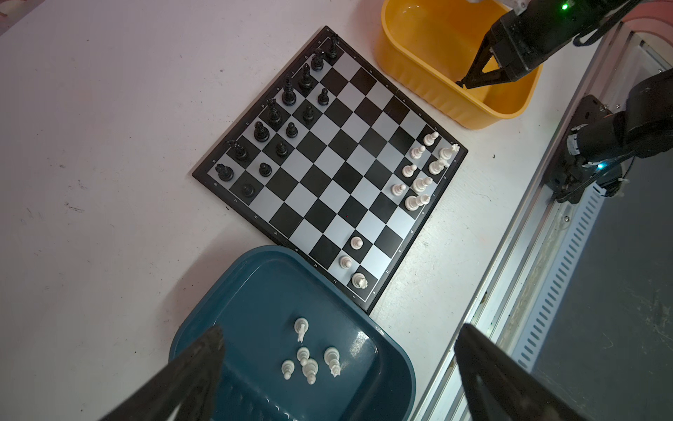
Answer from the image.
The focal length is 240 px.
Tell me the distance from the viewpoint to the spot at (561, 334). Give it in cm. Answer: 36.7 centimetres
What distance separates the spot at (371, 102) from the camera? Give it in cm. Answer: 35.1 centimetres
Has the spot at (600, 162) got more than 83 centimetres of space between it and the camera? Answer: nope
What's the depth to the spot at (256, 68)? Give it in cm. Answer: 34.6 centimetres
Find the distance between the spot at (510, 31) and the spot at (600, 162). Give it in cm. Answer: 30.7 centimetres
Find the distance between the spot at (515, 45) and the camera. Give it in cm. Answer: 26.2 centimetres
